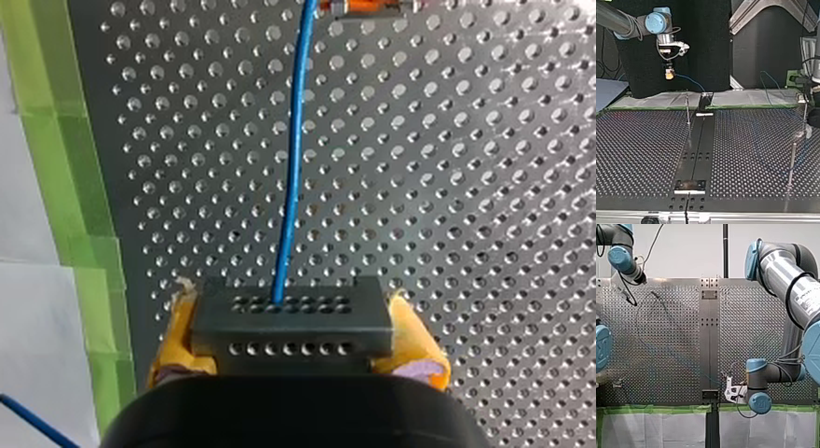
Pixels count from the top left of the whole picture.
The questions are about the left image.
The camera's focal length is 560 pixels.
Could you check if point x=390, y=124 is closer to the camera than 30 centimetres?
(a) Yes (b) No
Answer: b
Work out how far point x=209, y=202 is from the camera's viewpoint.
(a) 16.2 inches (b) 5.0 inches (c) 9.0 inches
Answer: a
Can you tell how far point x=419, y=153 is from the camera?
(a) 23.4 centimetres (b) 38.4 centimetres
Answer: b
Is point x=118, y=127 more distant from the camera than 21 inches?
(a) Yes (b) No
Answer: b
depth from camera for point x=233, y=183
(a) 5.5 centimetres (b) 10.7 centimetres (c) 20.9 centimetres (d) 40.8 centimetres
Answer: d
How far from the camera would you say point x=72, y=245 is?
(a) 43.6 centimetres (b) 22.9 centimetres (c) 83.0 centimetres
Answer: a
